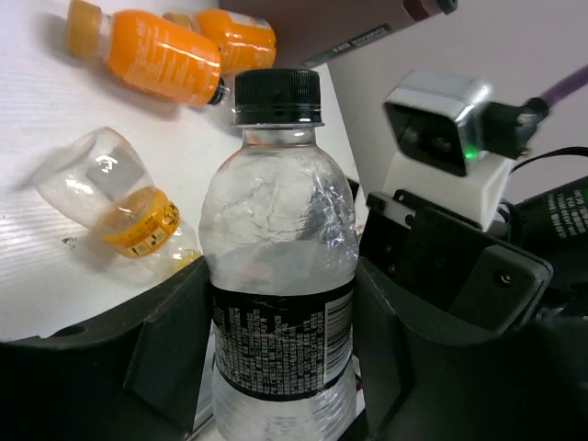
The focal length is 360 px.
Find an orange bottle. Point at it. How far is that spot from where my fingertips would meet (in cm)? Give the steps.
Where the fingertips would meet: pixel (282, 265), depth ≈ 14.9 cm
Orange bottle: pixel (158, 57), depth ≈ 28.6 cm
Forward = object depth - fingertip depth = 28.6 - 14.9 = 13.7 cm
Right of the fingertips ≈ -10.5 cm
Down from the fingertips ≈ -15.1 cm
Distance = sqrt(forward^2 + right^2 + down^2) = sqrt(13.7^2 + (-10.5)^2 + (-15.1)^2) = 22.9 cm
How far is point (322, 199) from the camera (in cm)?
11.4
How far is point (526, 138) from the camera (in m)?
0.147
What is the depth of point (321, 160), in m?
0.120
